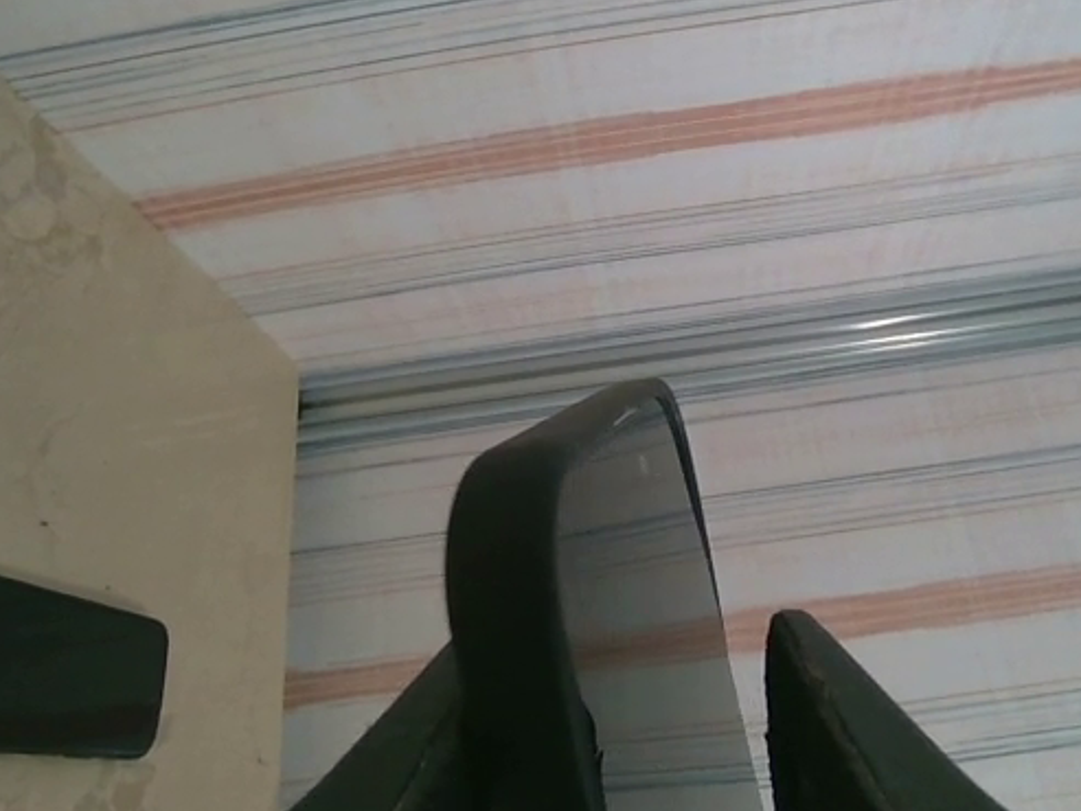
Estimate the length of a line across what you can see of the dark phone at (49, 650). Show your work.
Physical size ≈ 7.5 cm
Opposite edges: (44, 753), (52, 591)
Apparent size = √((52 − 44)² + (753 − 591)²) = 162 px
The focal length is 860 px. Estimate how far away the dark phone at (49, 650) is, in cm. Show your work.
Depth = focal length × physical size ÷ apparent size = 860 × 7.5 ÷ 162 = 39.8 cm
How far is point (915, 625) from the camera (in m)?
0.71
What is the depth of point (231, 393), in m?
0.65
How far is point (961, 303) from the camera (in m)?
0.79
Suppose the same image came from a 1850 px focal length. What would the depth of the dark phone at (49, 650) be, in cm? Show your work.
Depth = focal length × physical size ÷ apparent size = 1850 × 7.5 ÷ 162 = 85.6 cm
